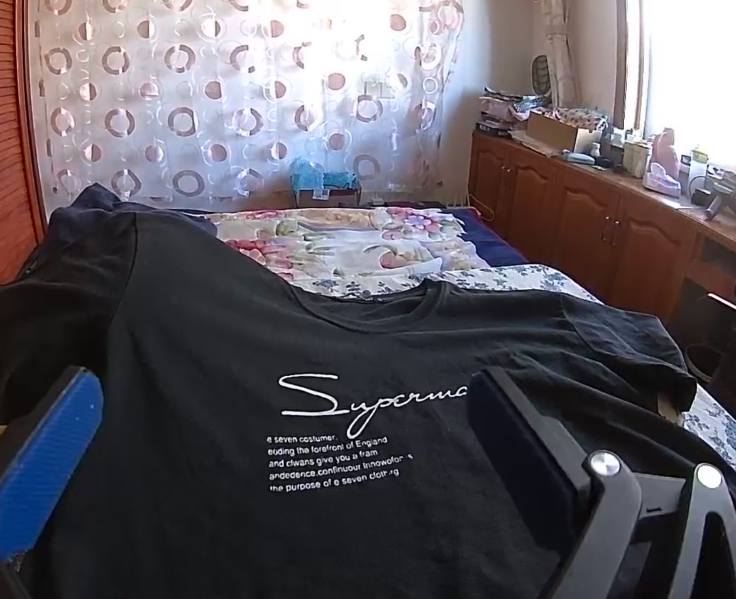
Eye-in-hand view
What's the depth of the black T-shirt at <289, 484> in this frame? approximately 10.8 inches
Is the point at <350, 582> more distant from the camera than 3.5 inches? yes
What distance separates the point at <290, 295> from the camera? approximately 17.2 inches
